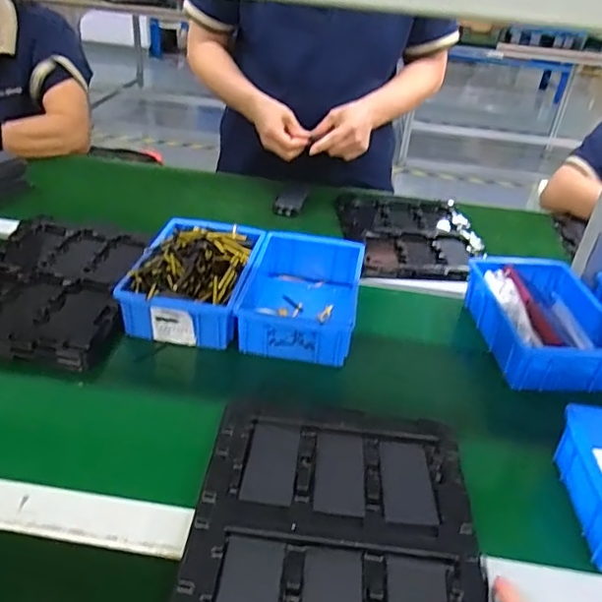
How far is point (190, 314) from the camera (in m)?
0.669
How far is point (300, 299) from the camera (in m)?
0.674
